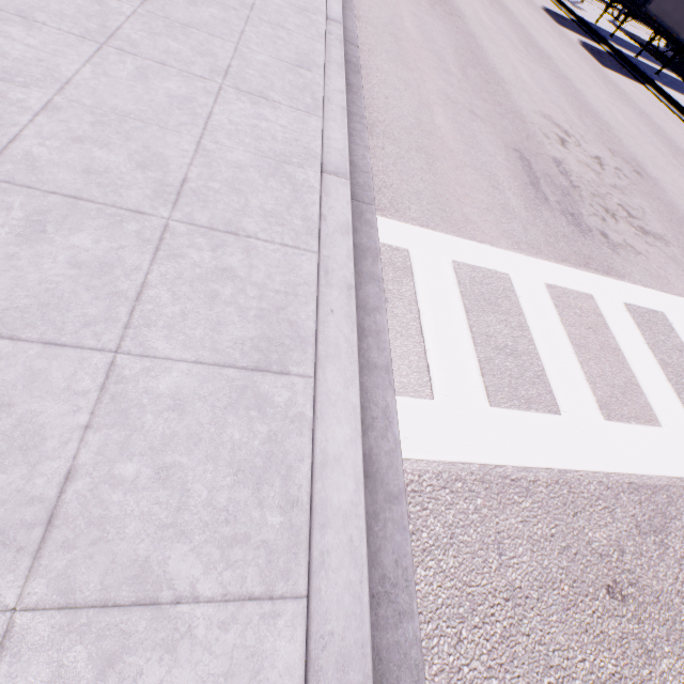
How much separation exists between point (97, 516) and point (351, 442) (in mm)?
1387

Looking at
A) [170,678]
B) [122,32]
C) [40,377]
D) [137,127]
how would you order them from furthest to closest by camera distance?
[122,32]
[137,127]
[40,377]
[170,678]

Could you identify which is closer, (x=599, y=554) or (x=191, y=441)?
(x=191, y=441)

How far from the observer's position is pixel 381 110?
572 centimetres

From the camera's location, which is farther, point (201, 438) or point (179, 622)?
point (201, 438)

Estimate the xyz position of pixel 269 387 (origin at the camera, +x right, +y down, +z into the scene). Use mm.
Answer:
(-483, 304, 2289)

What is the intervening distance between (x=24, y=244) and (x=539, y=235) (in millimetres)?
5910

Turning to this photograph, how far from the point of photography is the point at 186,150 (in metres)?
3.28

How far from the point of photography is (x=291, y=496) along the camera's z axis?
198 cm

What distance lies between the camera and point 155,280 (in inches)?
96.2

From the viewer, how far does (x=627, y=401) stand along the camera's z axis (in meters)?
3.77

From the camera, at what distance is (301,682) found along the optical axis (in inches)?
62.5

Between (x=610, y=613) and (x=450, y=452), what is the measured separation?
1.54 meters

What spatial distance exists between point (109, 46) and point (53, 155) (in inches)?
81.5

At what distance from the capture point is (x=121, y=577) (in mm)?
1583

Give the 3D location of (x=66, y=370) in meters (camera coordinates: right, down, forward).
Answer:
(-1.58, 0.16, 1.96)

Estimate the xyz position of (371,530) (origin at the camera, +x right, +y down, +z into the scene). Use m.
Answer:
(0.19, 1.22, 2.20)

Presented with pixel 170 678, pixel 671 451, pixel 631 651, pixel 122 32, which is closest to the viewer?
pixel 170 678

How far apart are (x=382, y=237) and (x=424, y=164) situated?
213cm

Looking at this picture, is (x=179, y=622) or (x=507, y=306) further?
(x=507, y=306)

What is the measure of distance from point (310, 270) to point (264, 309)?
601 mm

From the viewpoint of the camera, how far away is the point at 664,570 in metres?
2.80

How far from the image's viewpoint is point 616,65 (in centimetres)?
1661
